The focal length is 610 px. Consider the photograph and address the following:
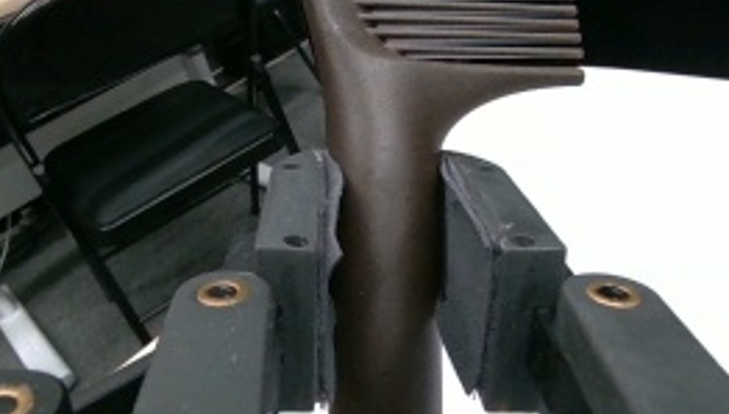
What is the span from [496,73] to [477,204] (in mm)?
28

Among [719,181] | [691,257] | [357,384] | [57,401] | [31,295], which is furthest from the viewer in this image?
[31,295]

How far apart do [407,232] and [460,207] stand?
1.2 cm

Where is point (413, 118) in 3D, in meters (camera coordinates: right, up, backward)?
(0.008, 0.015, -0.101)

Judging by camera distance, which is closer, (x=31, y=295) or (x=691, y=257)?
(x=691, y=257)

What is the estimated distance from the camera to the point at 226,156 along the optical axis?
106.2cm

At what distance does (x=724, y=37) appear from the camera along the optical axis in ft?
2.29

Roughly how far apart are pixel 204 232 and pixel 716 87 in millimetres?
1385

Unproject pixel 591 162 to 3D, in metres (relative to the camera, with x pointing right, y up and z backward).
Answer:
(0.158, 0.031, -0.427)

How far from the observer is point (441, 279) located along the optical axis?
102 mm

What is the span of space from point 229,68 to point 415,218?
2.22m

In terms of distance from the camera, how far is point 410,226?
100 millimetres

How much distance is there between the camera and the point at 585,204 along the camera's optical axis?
392 mm

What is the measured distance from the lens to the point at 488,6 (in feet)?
0.35

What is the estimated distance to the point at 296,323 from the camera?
0.264 feet

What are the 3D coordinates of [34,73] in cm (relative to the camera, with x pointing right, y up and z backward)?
(-47.1, 19.1, -84.0)

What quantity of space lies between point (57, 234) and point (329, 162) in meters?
1.93

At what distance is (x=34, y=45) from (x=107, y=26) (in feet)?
0.35

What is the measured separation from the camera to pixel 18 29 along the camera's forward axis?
770mm

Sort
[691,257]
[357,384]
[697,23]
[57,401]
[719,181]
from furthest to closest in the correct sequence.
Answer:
1. [697,23]
2. [719,181]
3. [691,257]
4. [357,384]
5. [57,401]

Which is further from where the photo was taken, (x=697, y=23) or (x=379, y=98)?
(x=697, y=23)

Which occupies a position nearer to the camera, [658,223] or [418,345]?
[418,345]

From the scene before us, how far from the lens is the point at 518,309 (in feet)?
0.27
